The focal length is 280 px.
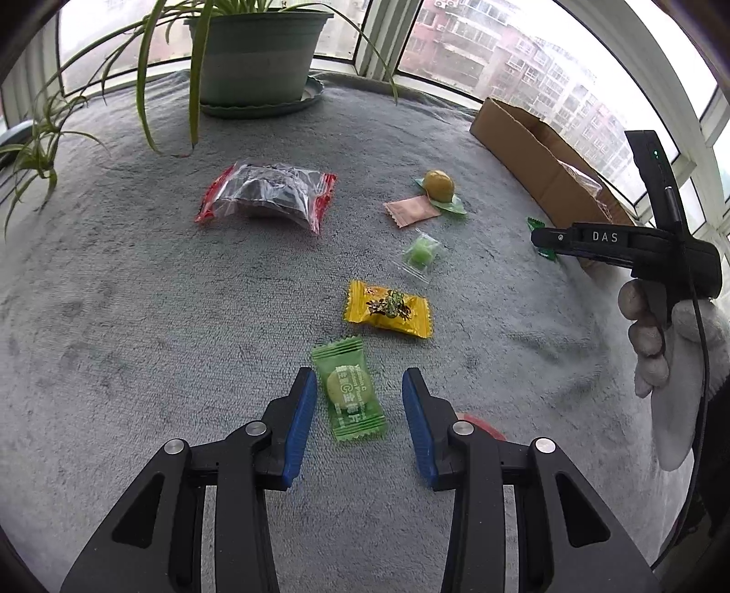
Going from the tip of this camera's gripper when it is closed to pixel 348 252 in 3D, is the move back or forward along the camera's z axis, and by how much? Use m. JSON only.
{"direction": "forward", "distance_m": 0.035}

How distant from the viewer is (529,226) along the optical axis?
0.24 m

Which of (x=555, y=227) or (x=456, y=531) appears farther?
(x=555, y=227)

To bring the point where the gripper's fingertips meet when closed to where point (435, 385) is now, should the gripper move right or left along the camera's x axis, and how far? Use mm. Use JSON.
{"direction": "right", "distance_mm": 40}

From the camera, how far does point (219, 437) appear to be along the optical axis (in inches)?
4.05

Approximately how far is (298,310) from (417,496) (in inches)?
4.37

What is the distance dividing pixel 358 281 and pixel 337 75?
345 millimetres

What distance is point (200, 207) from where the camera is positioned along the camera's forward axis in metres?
0.15

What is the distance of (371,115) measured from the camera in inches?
10.64

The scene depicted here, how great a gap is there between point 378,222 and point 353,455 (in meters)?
0.14

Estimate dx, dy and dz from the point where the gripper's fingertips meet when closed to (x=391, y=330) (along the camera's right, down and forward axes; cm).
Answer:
(1.7, -2.1, 1.8)

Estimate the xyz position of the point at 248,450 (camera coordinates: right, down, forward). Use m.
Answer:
(-0.030, 0.040, 0.064)

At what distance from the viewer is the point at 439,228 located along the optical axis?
197 millimetres

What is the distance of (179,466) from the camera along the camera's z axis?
0.176ft

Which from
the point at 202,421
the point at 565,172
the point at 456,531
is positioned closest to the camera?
the point at 456,531

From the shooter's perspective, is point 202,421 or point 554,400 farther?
point 554,400

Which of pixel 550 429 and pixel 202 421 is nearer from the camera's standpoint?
pixel 202 421

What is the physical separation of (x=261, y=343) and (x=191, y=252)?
0.07m

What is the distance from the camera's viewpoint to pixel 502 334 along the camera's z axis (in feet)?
0.54

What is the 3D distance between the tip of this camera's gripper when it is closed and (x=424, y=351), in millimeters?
40

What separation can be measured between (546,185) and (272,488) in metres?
0.35

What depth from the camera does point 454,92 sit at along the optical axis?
1.200 ft

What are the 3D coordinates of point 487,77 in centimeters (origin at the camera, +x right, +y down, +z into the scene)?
(22.2, -39.5, 33.1)

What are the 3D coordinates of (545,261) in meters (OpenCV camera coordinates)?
(0.174, -0.040, 0.219)

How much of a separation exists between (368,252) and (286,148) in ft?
0.41

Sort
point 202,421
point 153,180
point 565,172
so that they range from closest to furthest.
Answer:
point 202,421, point 153,180, point 565,172

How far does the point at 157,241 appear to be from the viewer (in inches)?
5.43
